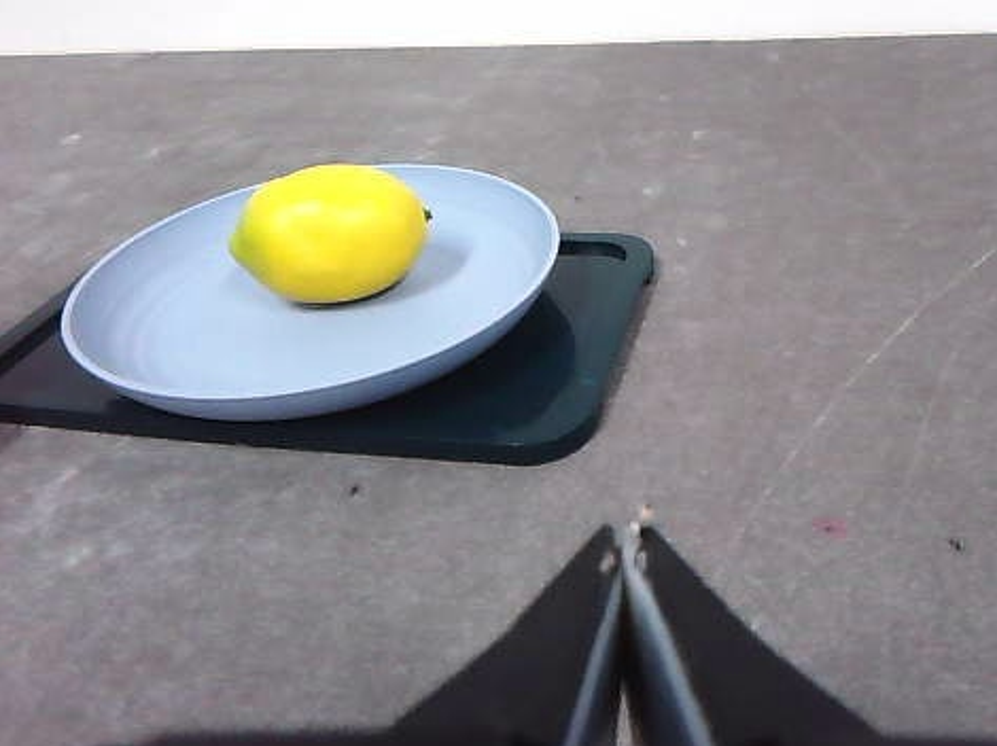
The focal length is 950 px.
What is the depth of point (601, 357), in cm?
36.8
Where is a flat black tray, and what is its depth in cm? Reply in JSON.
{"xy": [548, 393], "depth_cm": 35.3}
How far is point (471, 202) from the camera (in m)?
0.458
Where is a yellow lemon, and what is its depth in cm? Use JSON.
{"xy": [329, 232], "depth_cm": 38.1}
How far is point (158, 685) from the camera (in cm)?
26.5
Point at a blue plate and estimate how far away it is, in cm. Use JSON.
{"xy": [166, 329], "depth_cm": 40.1}
